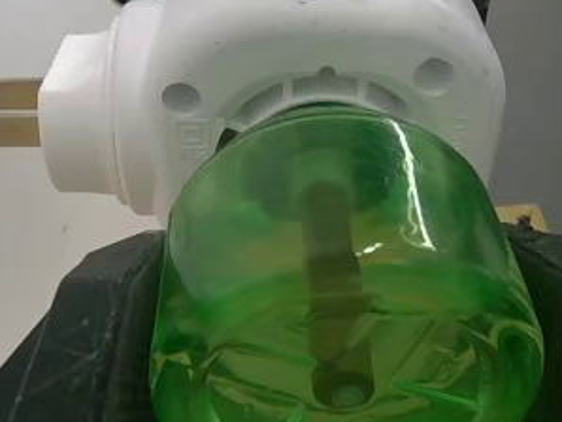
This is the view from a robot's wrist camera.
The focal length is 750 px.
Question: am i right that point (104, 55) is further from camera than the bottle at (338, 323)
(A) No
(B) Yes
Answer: B

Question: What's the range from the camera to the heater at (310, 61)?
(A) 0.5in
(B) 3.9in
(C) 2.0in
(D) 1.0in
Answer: B

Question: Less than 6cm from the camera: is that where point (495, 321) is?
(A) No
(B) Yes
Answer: A

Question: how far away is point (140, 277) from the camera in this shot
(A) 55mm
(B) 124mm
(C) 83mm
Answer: C

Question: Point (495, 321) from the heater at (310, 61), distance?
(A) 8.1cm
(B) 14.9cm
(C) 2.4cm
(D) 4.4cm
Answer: D

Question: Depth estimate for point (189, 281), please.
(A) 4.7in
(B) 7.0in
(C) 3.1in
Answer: C

